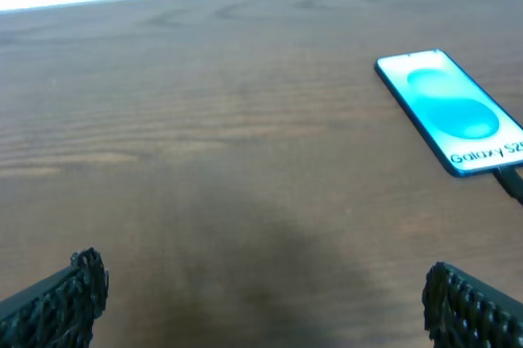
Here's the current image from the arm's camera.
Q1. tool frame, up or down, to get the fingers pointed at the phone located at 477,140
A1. down

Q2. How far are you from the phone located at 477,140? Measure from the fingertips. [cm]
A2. 24.2

